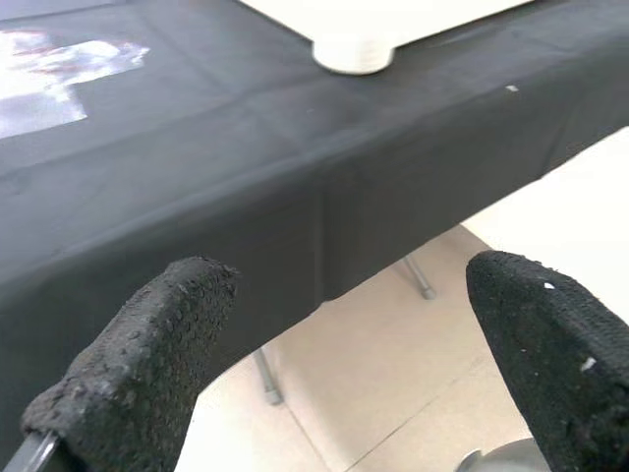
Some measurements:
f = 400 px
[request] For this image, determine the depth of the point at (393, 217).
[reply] 309 mm, roughly.
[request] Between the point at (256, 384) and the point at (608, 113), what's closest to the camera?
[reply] The point at (608, 113), by the look of it.
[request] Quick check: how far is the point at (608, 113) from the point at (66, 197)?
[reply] That's roughly 495 mm.
